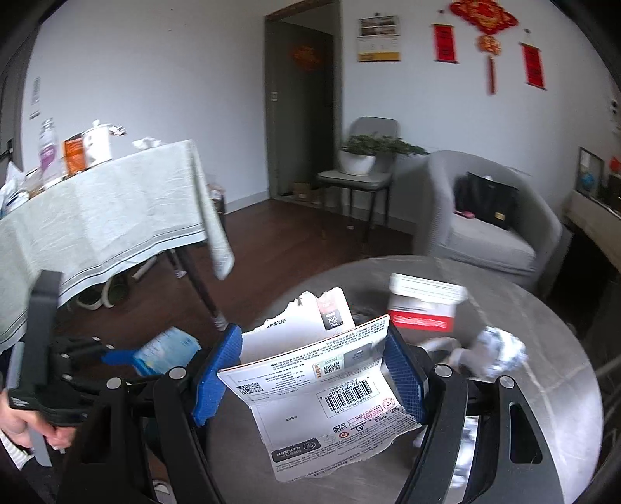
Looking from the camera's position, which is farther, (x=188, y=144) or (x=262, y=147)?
(x=262, y=147)

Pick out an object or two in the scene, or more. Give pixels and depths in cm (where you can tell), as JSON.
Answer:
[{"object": "red-and-white box", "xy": [425, 308], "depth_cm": 24.1}, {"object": "torn white mailer envelope", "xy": [330, 388], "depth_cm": 11.0}, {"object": "plant", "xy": [365, 171], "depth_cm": 137.0}, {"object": "crumpled paper ball", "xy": [501, 349], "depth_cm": 15.7}, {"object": "grey armchair", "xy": [489, 225], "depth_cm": 91.7}, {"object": "table", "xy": [543, 388]}]

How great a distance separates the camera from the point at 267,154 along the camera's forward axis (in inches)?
87.29

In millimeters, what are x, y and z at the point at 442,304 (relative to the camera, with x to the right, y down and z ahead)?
(149, 49, 237)

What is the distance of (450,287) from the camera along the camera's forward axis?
206 millimetres

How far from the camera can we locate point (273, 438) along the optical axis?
0.304 feet

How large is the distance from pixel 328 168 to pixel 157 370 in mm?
2797

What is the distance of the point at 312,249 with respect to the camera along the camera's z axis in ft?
4.81

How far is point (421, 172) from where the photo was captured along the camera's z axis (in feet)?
4.58

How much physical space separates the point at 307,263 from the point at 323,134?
5.998 ft

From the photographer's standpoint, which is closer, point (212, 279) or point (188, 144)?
point (188, 144)

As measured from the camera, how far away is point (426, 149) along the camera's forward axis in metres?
1.30

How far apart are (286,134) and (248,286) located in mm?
1746

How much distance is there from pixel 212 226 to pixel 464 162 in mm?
1301

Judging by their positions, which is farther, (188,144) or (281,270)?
(281,270)

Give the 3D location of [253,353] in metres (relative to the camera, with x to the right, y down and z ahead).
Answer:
(-0.031, 0.050, 0.121)

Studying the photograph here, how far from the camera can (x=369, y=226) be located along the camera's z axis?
1345mm

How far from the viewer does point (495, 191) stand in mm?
904
